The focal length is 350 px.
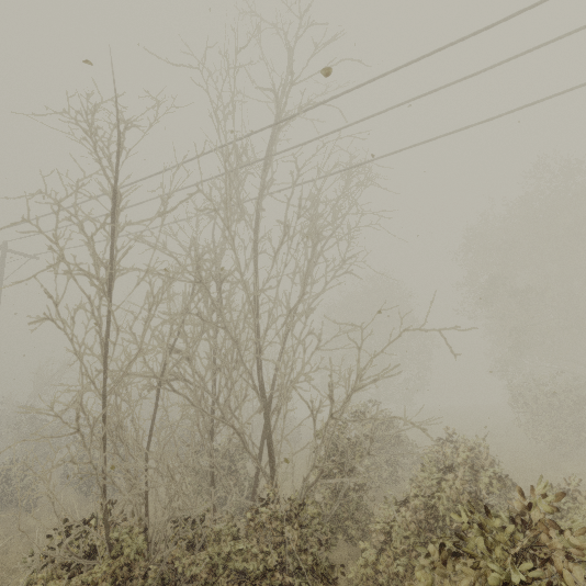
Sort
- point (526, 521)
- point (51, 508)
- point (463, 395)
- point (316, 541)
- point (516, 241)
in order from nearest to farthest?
point (526, 521) < point (316, 541) < point (51, 508) < point (516, 241) < point (463, 395)

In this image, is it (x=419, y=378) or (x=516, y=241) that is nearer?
(x=516, y=241)

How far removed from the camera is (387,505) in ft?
24.0

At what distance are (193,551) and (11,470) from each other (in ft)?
41.1

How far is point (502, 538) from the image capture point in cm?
376

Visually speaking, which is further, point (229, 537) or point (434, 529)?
point (434, 529)

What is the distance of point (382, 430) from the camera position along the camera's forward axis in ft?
44.2

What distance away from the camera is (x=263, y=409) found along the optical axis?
7.76 metres

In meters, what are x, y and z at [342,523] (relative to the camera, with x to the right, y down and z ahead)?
(1.24, 5.88, 8.68)

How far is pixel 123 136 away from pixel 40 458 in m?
23.8

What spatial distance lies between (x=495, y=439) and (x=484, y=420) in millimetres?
9064

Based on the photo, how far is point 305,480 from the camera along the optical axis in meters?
6.71

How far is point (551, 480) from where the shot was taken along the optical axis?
1386cm

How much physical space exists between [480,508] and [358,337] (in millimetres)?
25304

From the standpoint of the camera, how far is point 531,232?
86.0 ft

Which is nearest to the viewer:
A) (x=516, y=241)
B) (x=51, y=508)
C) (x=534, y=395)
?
(x=51, y=508)

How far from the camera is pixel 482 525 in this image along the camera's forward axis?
3941 millimetres

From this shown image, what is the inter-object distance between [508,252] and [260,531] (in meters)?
29.6

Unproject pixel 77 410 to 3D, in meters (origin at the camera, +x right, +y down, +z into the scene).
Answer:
(-3.39, 1.87, 5.29)

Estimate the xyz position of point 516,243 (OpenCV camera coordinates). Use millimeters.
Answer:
(16735, -3629, 27351)

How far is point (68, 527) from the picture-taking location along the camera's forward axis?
19.4ft

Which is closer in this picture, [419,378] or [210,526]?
[210,526]
